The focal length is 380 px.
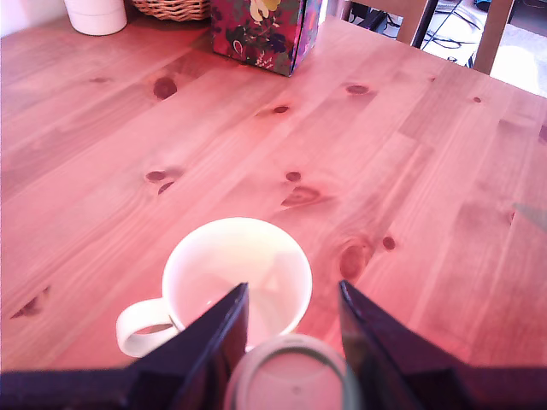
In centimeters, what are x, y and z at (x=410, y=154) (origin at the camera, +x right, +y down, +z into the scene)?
(14.3, -5.8, 41.1)

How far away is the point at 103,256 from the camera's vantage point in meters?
0.299

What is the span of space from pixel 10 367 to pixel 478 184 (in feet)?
1.371

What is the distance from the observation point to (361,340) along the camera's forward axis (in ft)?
0.315

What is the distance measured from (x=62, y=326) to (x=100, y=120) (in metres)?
0.220

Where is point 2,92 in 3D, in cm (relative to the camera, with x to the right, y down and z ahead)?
(-29.1, -12.4, 41.2)

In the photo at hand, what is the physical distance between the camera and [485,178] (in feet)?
1.301

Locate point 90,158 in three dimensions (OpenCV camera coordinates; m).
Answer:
(-0.174, -0.047, 0.363)

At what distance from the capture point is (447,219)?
0.357 m

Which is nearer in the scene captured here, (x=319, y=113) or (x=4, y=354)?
(x=4, y=354)

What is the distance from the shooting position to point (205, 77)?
46.6 cm

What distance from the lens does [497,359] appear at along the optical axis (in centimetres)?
27.6

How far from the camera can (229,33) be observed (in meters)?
0.475

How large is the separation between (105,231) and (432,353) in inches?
11.38

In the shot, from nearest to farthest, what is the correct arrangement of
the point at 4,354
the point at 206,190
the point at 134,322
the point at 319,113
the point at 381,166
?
the point at 134,322
the point at 4,354
the point at 206,190
the point at 381,166
the point at 319,113

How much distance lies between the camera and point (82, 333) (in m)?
0.261

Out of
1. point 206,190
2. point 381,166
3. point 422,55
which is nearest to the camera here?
point 206,190

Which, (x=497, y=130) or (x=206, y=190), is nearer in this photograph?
(x=206, y=190)

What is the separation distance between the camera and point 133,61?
0.471 meters

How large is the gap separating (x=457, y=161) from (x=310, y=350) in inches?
14.74

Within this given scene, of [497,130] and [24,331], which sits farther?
[497,130]

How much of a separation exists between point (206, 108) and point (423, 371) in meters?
0.397

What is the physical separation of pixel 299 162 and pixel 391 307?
0.166 m
